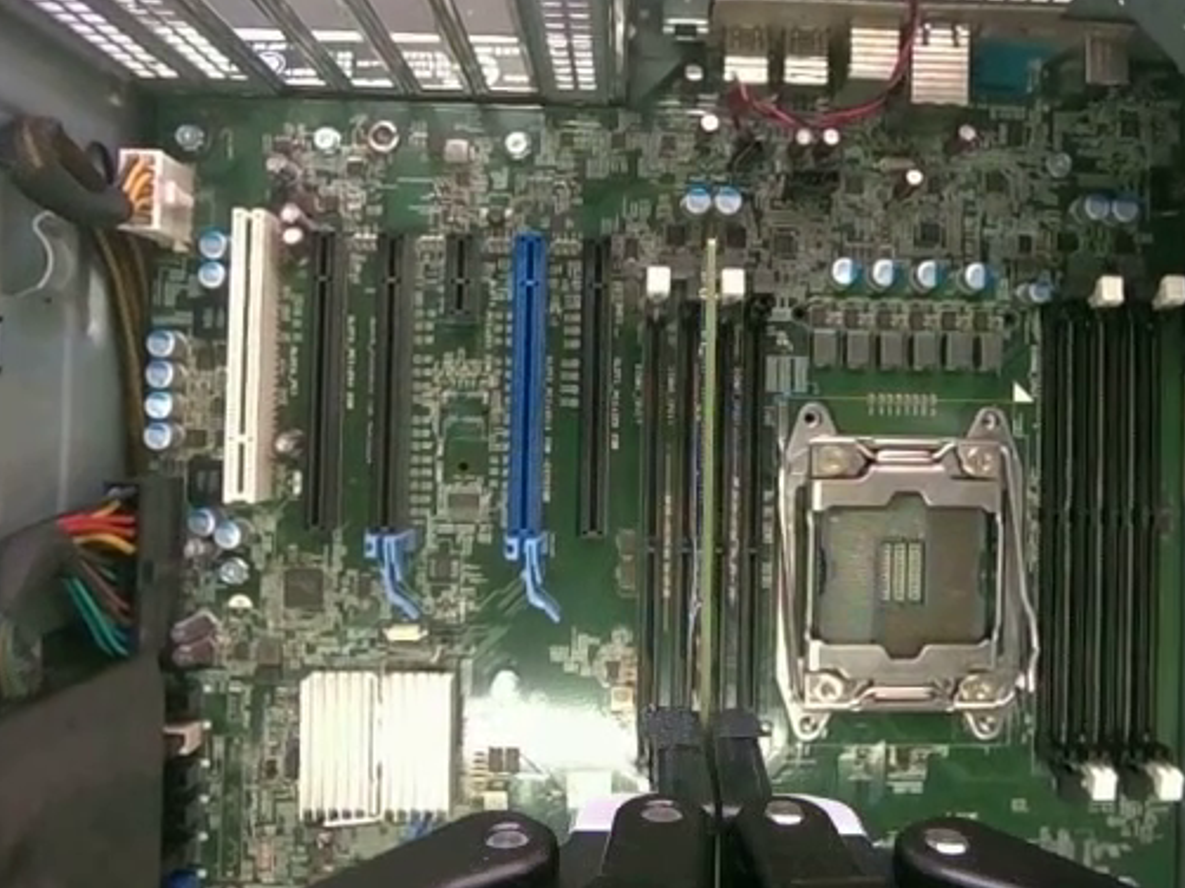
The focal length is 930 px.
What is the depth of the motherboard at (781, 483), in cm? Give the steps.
Real span ≈ 30.6 cm
Opposite edges: (190, 488), (1177, 480)
Span in the image = √((1177 - 190)² + (488 - 480)²) = 987 px
Distance = focal length · real span / span in the image = 930 · 30.6 / 987 = 28.8 cm
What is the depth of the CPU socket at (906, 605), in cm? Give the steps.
Real span ≈ 8.3 cm
Opposite edges: (906, 438), (906, 709)
Span in the image = 709 - 438 = 271 px
Distance = focal length · real span / span in the image = 930 · 8.3 / 271 = 28.5 cm
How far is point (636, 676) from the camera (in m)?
0.286
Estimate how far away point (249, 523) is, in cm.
28.3
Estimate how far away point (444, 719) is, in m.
0.276
